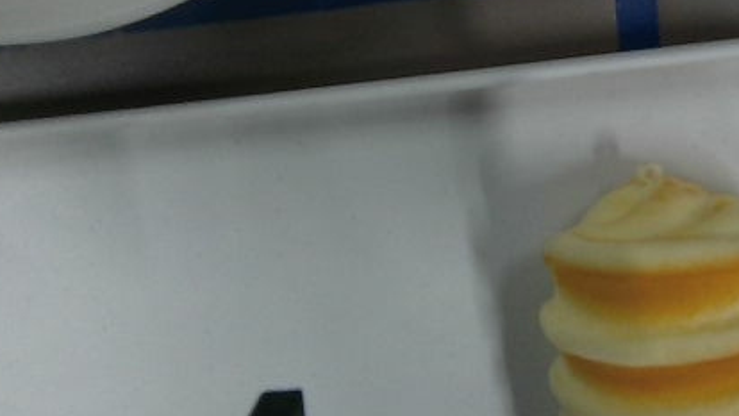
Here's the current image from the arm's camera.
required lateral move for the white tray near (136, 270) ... left
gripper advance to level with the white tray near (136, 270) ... 56 mm
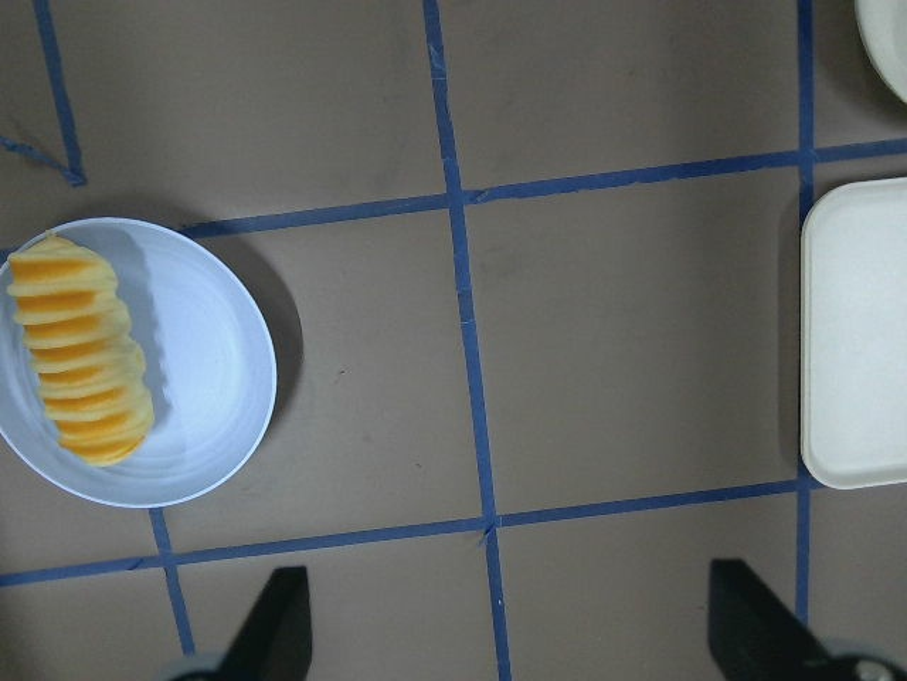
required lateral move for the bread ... left
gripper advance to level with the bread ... 252 mm
